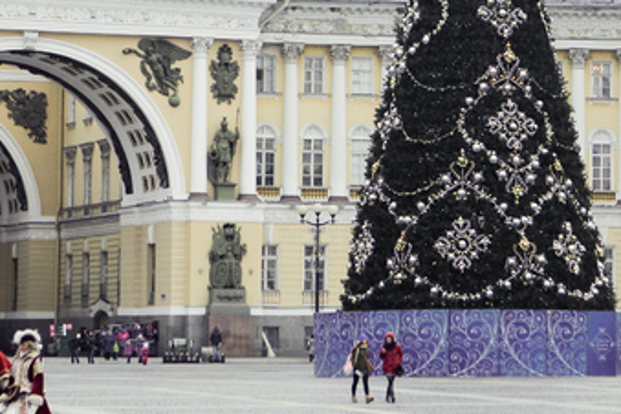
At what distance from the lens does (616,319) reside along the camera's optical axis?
50737mm

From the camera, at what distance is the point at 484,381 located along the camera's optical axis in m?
46.9

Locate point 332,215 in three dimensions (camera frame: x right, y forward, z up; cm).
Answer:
(76, 7260, -28)

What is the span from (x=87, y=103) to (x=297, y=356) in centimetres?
1293

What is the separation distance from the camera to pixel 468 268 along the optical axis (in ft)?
161

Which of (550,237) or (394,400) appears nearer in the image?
(394,400)

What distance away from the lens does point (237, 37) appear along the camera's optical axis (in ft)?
249

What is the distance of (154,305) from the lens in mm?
76481

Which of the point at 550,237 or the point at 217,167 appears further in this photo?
the point at 217,167

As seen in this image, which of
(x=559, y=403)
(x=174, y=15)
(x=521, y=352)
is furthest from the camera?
(x=174, y=15)

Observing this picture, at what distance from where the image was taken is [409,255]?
49255 millimetres

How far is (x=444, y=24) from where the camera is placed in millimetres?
50004

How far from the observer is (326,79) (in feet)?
258

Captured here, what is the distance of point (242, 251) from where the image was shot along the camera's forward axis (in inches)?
2982

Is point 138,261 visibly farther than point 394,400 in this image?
Yes

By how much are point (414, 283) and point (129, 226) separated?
32274mm

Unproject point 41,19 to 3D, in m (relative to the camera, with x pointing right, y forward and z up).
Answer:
(-9.49, 73.97, 6.62)

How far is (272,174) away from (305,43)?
5.06 metres

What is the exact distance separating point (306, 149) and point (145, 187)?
6.19 m

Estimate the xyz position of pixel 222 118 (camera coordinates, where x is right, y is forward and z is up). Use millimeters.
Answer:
(-3193, 76223, 3226)

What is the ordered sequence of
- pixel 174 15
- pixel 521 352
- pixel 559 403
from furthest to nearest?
pixel 174 15 → pixel 521 352 → pixel 559 403

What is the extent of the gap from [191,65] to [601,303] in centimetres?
2884

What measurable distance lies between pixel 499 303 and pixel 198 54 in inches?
1138
